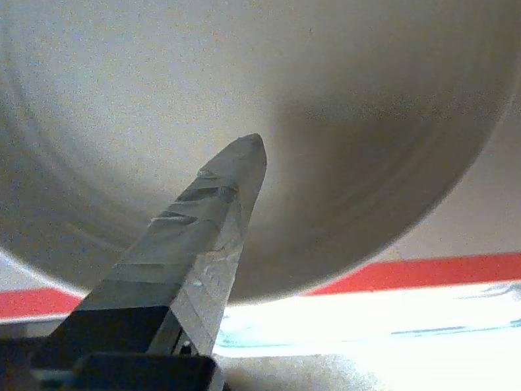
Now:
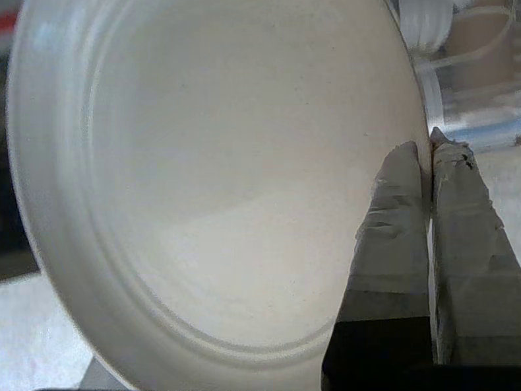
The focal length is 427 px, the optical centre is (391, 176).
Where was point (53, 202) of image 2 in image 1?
out of view
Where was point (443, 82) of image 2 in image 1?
hidden
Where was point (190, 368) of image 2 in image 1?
out of view
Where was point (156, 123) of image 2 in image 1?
out of view
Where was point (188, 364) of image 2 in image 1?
out of view
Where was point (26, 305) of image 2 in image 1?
out of view
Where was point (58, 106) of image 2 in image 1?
out of view
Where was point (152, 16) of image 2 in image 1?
hidden
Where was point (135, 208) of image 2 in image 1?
out of view
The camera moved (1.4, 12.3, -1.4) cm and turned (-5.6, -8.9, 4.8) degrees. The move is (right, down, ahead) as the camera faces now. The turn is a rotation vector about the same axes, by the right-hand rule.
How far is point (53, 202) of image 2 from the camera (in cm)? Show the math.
In image 1: out of view, so can't triangulate
Depth by eye ≈ 19.5 cm
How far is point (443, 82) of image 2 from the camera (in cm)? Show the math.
In image 1: hidden, so can't triangulate
Depth by eye ≈ 37.2 cm
